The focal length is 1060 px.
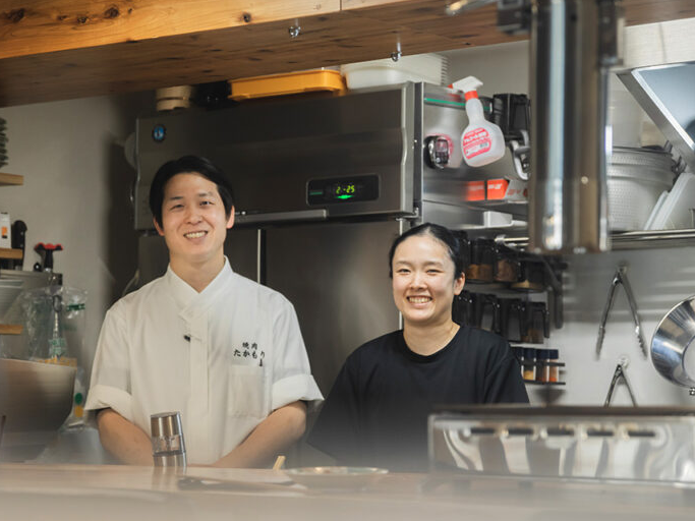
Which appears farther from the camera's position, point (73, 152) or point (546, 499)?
point (73, 152)

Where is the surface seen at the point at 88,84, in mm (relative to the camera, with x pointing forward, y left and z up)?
(3401, 836, 566)

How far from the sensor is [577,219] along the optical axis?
987 millimetres

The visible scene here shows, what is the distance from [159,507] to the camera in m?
1.02

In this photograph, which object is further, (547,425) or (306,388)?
(306,388)

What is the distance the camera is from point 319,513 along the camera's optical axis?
1.00 meters

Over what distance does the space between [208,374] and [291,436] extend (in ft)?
1.15

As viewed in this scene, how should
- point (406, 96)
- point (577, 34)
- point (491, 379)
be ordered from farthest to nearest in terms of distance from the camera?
point (406, 96), point (491, 379), point (577, 34)

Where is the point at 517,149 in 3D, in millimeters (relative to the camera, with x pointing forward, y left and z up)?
(3831, -607, 398)

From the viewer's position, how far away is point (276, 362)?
3.25 m

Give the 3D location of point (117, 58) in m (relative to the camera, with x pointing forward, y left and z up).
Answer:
(3.07, 0.67, 0.59)

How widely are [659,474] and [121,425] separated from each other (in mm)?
2118

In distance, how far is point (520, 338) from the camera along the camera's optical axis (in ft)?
13.7

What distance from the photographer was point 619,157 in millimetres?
3638

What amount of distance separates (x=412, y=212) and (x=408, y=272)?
0.89 m

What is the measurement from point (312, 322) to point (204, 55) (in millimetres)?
1305

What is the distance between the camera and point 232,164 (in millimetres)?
4222

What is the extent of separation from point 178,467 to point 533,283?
2.53m

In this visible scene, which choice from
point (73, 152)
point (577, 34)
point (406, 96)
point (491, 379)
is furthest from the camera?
point (73, 152)

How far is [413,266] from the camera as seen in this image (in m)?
2.93

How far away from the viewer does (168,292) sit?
3.32 metres

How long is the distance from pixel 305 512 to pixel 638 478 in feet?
1.19
